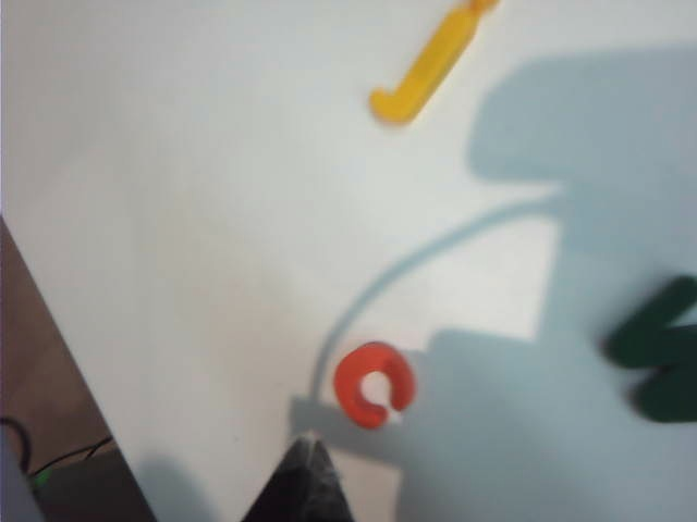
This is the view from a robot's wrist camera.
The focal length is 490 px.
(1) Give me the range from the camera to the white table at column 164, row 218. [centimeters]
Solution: 18.1cm
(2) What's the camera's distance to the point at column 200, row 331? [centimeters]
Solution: 17.7cm
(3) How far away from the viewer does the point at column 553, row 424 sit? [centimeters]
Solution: 12.5cm
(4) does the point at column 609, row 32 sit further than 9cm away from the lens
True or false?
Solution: True
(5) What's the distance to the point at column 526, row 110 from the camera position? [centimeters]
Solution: 12.1cm
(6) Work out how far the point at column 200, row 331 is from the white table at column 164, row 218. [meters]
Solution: 0.043m
